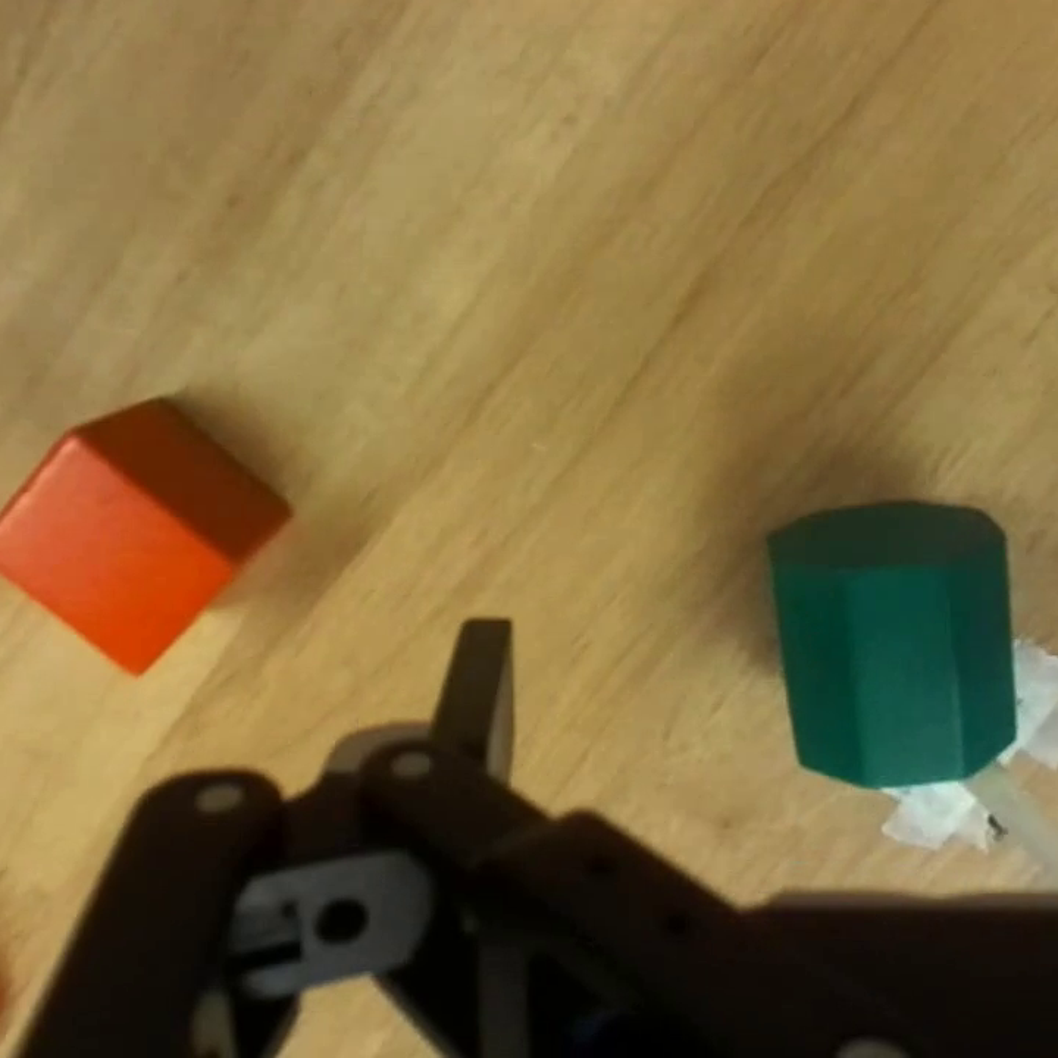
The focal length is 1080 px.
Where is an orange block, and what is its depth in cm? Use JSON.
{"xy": [140, 516], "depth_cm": 16.8}
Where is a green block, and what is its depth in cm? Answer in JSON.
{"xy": [891, 578], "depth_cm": 16.4}
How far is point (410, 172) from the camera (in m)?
0.184
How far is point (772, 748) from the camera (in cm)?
21.2
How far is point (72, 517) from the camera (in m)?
0.168
